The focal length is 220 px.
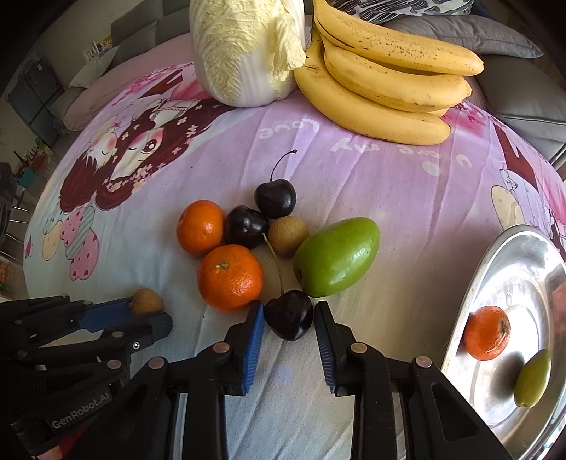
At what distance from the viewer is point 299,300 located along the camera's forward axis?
115 millimetres

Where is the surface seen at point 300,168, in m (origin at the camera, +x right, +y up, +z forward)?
(0.010, 0.064, 0.164)

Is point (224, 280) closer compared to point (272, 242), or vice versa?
point (224, 280)

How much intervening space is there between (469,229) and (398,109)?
4.87 inches

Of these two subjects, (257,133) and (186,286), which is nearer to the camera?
(186,286)

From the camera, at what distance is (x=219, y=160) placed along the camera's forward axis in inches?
6.92

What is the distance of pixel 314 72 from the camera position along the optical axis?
0.490 feet

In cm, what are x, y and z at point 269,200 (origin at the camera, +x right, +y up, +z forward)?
(-1.2, 3.2, 13.8)

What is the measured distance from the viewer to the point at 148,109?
0.232 metres

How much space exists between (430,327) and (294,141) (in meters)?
0.180

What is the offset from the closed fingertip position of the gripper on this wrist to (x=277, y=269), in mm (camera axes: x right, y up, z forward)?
(-8, 24, 11)

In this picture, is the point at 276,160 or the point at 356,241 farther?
the point at 276,160

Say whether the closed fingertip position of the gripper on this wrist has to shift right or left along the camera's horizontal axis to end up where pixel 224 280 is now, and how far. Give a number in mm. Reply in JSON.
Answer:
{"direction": "left", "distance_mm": 34}

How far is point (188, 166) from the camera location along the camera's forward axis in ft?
0.591

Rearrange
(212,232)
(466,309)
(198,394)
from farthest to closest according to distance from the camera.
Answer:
(212,232)
(466,309)
(198,394)

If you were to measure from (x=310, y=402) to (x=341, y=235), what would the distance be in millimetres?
101

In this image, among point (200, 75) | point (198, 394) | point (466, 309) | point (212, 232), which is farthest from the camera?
point (200, 75)

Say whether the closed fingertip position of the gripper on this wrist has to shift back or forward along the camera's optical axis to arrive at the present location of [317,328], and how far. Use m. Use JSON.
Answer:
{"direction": "back", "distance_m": 0.021}

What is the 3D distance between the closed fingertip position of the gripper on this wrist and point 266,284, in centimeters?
2.2

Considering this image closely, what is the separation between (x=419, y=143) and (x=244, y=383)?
0.231 m

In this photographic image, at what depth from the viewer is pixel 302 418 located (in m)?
0.103

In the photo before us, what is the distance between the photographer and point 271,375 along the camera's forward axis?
11.5 cm

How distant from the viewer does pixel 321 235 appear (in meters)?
0.117

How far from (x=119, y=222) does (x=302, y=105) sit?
0.224 metres

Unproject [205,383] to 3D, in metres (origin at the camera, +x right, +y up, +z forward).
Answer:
(-0.028, -0.045, 0.059)

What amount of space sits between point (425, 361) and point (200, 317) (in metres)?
0.132

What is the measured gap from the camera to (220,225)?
135mm
